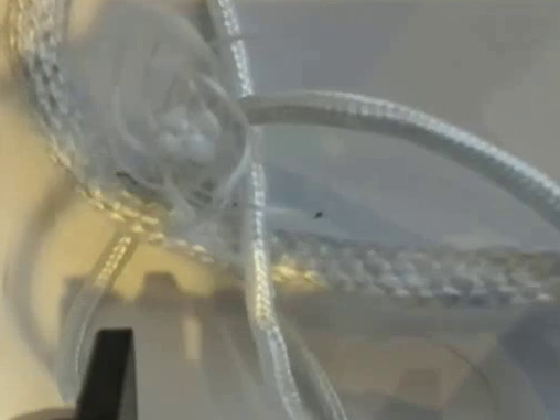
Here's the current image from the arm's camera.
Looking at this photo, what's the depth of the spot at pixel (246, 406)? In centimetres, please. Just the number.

22

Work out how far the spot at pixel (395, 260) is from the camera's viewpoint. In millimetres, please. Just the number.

213

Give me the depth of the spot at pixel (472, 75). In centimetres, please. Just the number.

21

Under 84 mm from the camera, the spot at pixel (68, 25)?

No

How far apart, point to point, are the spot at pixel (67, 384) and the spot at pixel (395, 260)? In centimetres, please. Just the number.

10

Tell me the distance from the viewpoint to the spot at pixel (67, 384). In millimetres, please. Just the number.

220

